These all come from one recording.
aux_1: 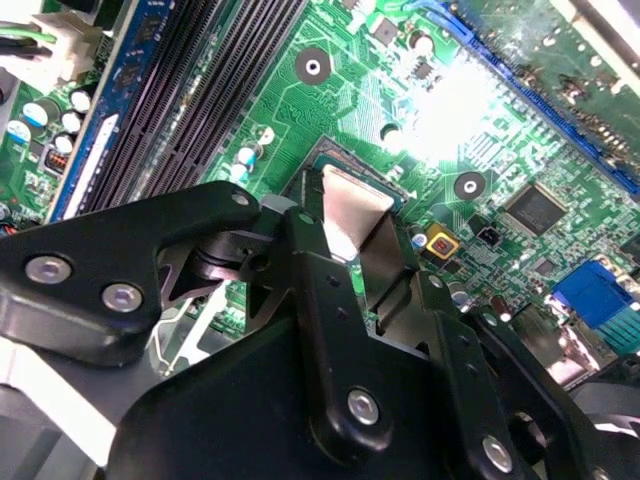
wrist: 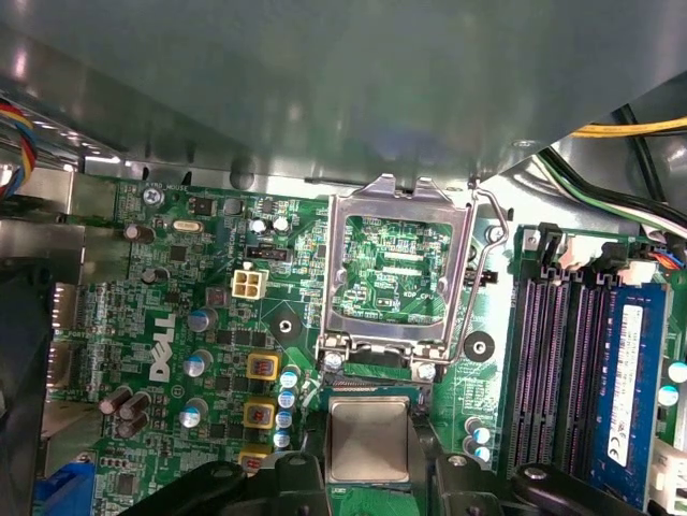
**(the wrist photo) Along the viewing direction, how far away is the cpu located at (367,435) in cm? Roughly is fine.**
roughly 16 cm

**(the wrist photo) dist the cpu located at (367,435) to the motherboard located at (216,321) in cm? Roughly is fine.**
roughly 7 cm

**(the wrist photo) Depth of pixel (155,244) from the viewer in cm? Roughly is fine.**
roughly 16 cm

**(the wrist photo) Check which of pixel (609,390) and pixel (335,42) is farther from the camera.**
pixel (609,390)

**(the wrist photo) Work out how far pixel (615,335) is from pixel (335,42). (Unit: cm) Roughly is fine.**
roughly 15 cm

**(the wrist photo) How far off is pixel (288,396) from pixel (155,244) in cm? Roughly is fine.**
roughly 8 cm

